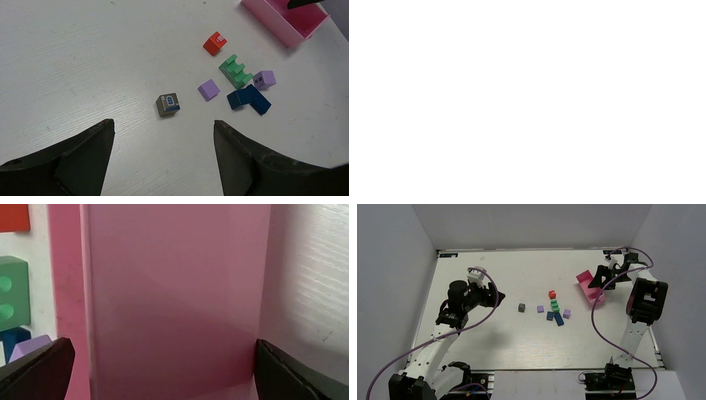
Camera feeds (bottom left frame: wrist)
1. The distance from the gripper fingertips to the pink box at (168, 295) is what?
1.5 inches
